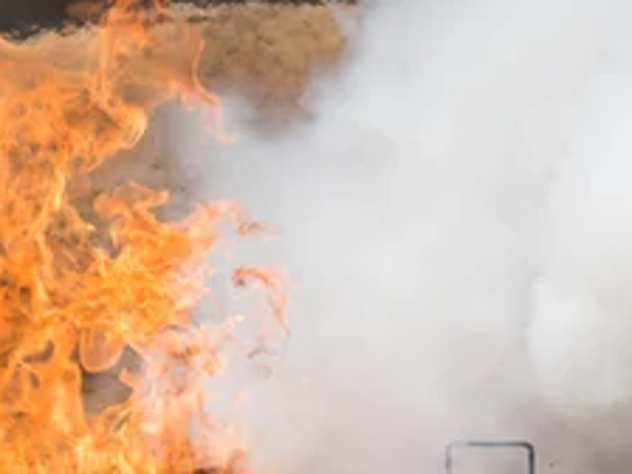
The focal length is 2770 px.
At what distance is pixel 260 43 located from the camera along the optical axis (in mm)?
15390

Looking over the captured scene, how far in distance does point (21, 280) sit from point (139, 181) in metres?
4.53

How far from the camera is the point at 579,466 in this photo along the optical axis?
25.6 ft

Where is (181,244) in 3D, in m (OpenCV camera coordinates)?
(-0.39, 0.02, 8.16)

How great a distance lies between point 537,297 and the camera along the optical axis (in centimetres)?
770

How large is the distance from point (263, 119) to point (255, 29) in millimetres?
2204

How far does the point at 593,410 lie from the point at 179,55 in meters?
7.74

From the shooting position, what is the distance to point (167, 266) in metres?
8.17

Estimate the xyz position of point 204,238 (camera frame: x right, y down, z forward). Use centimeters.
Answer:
(-32, 0, 808)

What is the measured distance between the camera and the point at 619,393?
7.59 m

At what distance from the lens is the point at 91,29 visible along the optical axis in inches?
631

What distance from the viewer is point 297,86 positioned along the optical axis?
14562mm

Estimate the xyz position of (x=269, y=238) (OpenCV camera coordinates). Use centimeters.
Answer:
(-15, 0, 889)

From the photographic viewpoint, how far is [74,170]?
44.5ft

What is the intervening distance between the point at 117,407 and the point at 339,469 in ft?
4.20

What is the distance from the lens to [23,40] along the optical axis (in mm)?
15787
